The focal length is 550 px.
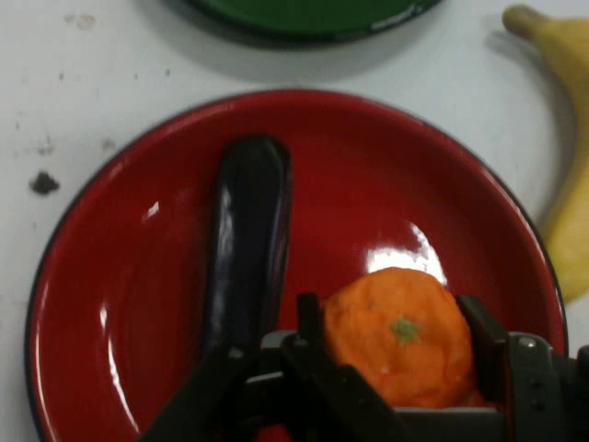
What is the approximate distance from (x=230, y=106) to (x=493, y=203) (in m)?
0.14

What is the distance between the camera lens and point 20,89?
0.33 m

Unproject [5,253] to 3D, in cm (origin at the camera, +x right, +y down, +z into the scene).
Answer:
(-15.3, 1.8, 29.7)

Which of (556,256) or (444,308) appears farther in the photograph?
(556,256)

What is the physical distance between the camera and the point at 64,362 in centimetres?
26.1

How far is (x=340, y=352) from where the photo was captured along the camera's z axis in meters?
0.15

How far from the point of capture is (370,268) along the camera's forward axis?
0.977 ft

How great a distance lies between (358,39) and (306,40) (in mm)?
45

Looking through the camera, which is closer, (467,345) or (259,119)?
(467,345)

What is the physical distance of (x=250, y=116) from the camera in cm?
29.2

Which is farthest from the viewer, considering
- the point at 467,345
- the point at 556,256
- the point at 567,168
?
the point at 567,168

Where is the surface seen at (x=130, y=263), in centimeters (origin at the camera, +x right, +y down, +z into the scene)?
(-8.6, 2.3, 29.1)

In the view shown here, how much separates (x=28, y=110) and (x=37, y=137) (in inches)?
0.76

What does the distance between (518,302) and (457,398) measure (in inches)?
6.03

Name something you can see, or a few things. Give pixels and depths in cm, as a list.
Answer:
- eggplant (248,240): 26.9 cm
- red plate (369,166): 31.2 cm
- orange tangerine (400,336): 15.0 cm

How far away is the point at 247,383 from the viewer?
0.13m

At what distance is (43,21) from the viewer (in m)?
0.35

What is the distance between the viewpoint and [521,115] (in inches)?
13.30
